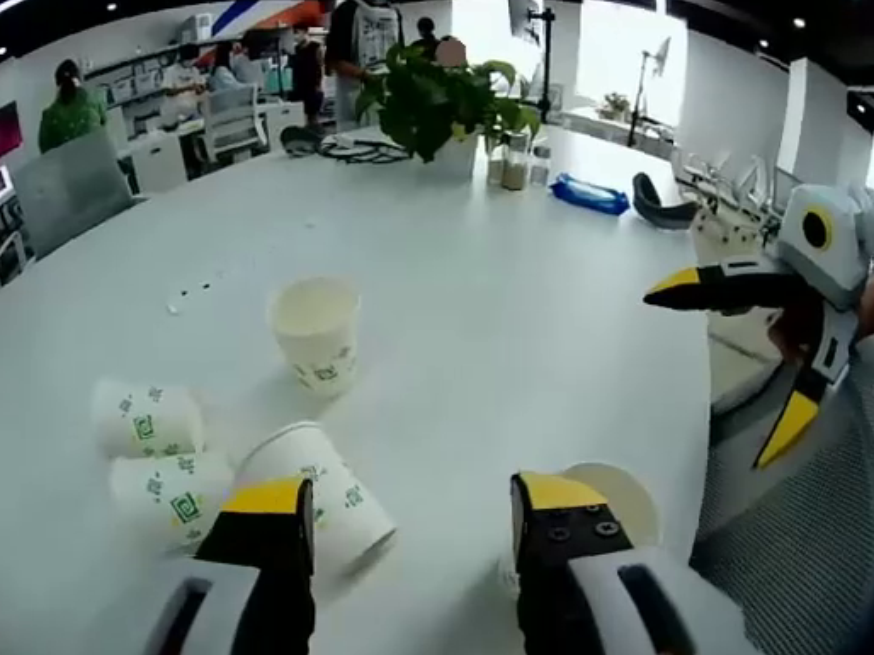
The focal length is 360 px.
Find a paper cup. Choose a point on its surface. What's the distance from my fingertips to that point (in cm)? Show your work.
Where the fingertips would meet: at (401, 448), depth: about 12.4 cm
Paper cup: at (315, 312), depth: about 27.2 cm
Forward = object depth - fingertip depth = 27.2 - 12.4 = 14.8 cm
Right of the fingertips: about -7.0 cm
Down from the fingertips: about -4.9 cm
Distance = sqrt(forward^2 + right^2 + down^2) = sqrt(14.8^2 + (-7.0)^2 + (-4.9)^2) = 17.1 cm
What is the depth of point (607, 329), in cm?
37.1
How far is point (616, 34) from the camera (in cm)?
341.5
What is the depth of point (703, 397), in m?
0.284
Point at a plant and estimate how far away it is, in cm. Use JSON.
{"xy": [431, 102], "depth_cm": 58.5}
